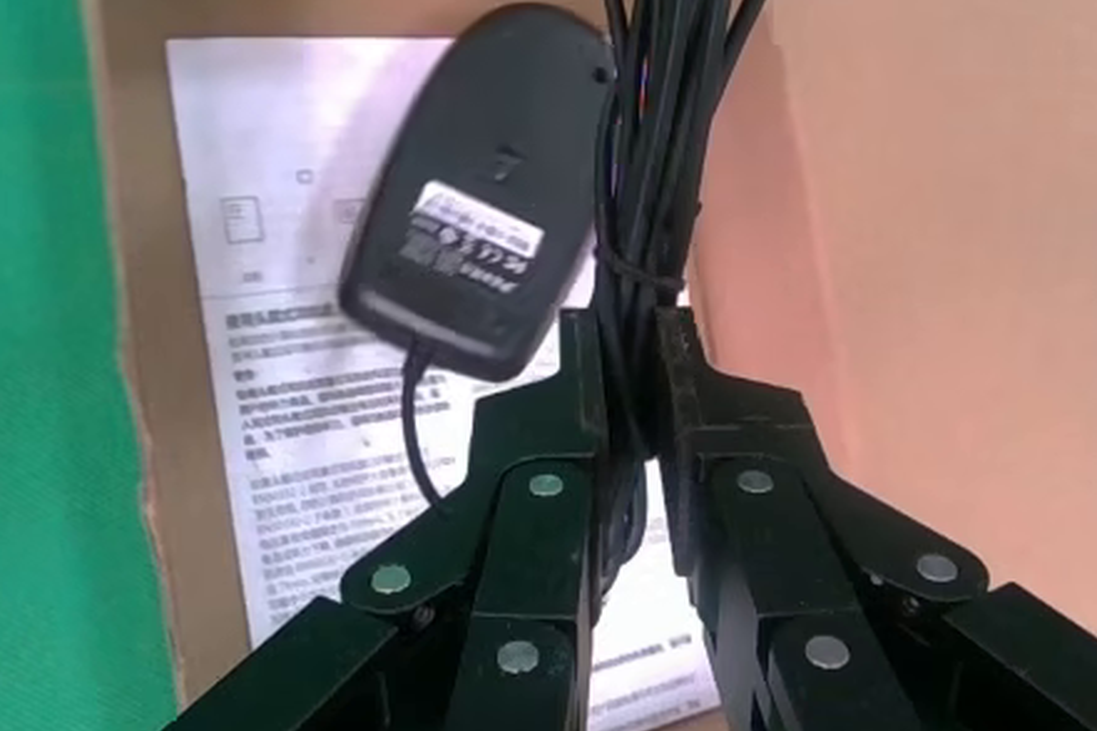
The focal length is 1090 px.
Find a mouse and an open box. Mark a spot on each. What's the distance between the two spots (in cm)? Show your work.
Mouse: at (478, 197), depth ≈ 29.2 cm
Open box: at (123, 177), depth ≈ 26.9 cm
Offset across the image ≈ 8.7 cm
Depth offset = 29.2 - 26.9 = 2.3 cm
Total distance = sqrt(offset across the image^2 + depth offset^2) = sqrt(8.7^2 + 2.3^2) = 9.0 cm
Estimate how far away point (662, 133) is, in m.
0.139
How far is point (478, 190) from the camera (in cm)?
29.2
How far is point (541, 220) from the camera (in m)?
0.297
